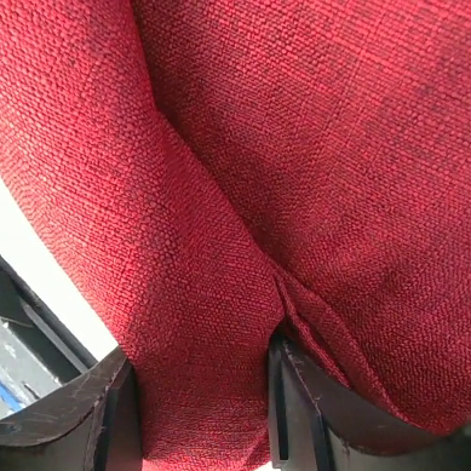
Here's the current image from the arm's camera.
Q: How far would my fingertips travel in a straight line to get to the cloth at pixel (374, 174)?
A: about 2.8 in
